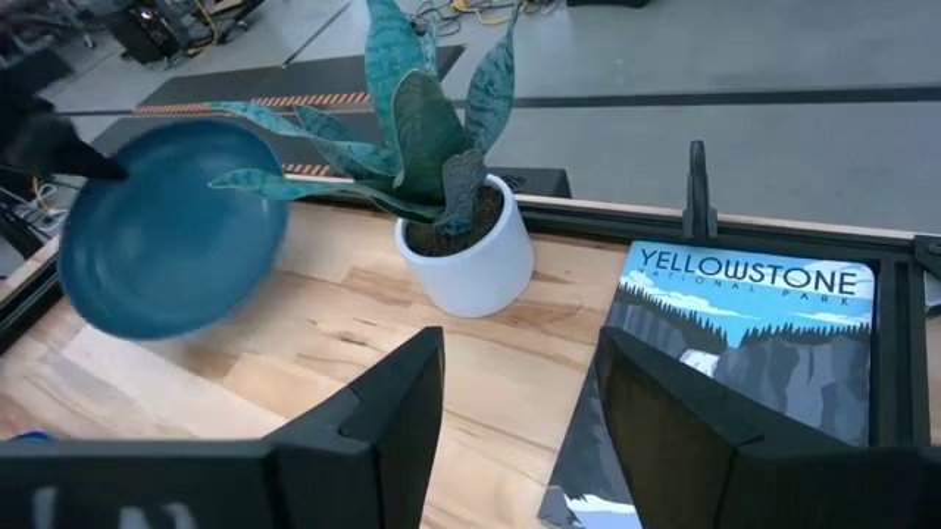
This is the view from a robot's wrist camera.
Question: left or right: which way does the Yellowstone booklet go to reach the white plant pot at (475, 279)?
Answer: Left

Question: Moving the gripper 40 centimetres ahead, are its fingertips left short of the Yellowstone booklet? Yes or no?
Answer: No

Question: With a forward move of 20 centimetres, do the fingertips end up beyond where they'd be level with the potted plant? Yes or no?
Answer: No

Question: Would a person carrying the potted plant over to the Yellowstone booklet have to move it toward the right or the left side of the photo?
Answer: Right

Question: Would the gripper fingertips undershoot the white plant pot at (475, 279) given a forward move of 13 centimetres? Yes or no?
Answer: Yes

